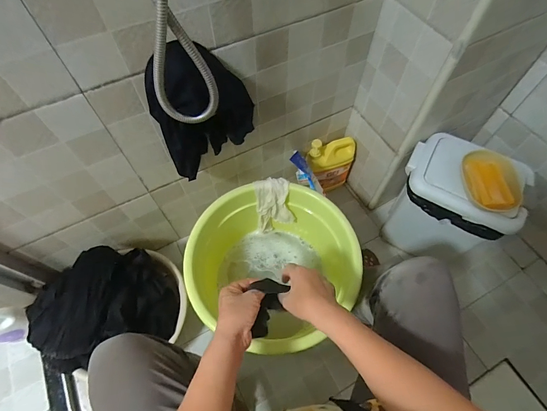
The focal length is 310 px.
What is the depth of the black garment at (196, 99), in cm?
56.5
